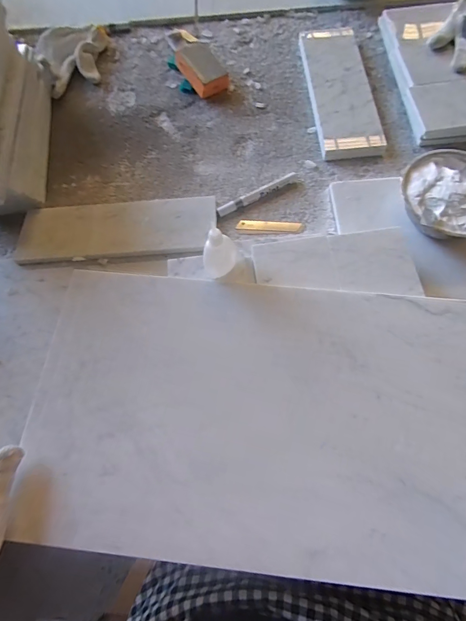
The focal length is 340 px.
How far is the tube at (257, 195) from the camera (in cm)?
55.6
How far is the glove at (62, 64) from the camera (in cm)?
66.4
